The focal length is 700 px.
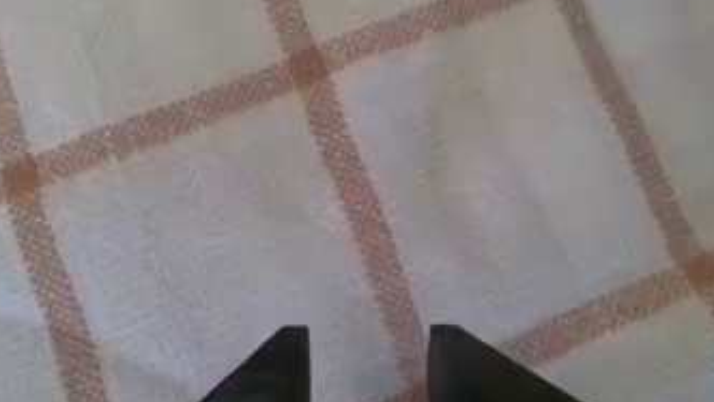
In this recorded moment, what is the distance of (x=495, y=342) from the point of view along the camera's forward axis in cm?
13.7

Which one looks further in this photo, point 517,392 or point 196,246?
point 196,246

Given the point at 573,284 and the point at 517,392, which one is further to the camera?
the point at 573,284

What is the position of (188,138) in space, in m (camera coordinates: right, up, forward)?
(-0.034, 0.012, 0.138)

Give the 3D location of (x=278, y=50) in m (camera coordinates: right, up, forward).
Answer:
(-0.016, 0.031, 0.145)

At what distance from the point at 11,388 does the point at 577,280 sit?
112 mm

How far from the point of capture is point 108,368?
12.7 cm

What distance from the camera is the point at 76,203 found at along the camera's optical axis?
13.3 centimetres

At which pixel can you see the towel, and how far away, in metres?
(265, 97), 0.142 metres

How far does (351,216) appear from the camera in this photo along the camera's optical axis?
0.14 m

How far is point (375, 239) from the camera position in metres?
0.14

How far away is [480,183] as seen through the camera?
0.472 ft

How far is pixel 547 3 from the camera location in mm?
154

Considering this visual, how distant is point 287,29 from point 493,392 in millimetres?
92

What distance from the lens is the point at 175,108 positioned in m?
0.14

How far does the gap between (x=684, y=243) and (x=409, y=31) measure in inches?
2.81

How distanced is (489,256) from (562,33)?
0.168 feet
